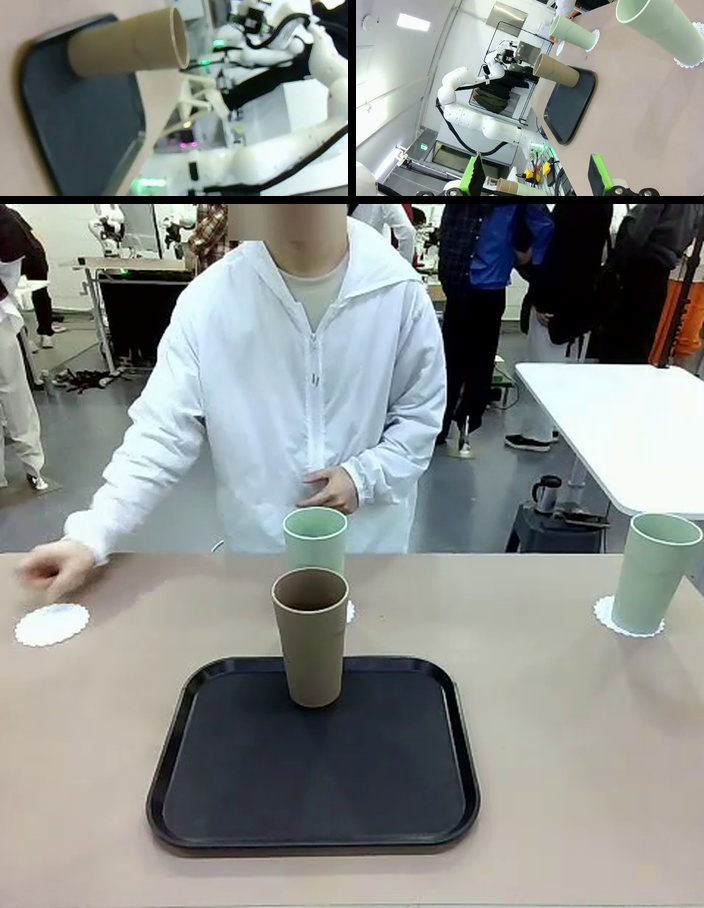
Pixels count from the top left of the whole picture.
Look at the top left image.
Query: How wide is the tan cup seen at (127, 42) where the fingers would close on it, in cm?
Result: 7.2 cm.
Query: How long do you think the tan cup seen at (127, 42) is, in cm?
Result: 17.3 cm.
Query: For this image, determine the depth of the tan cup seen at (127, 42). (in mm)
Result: 455 mm.
